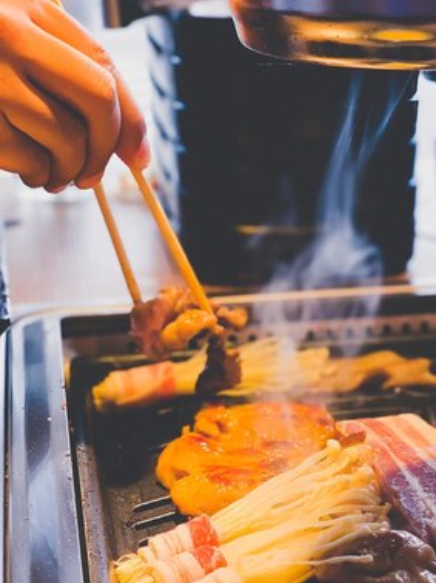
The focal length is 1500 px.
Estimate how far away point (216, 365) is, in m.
0.71
